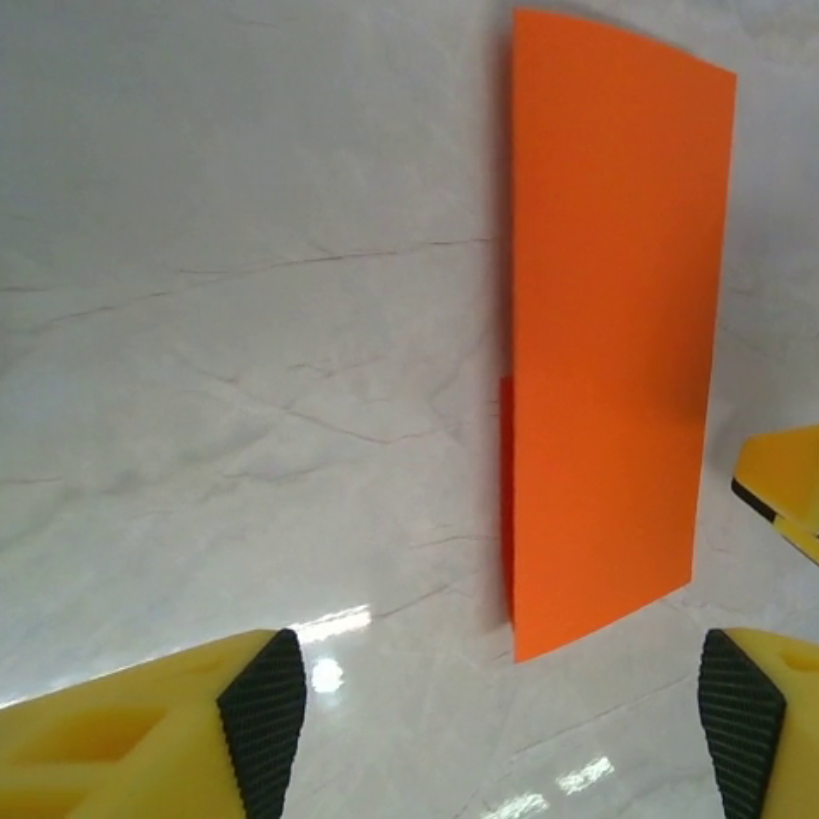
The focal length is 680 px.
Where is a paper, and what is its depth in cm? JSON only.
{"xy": [616, 320], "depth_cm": 22.4}
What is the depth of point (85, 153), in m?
0.133
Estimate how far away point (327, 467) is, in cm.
17.5
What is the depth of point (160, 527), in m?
0.150
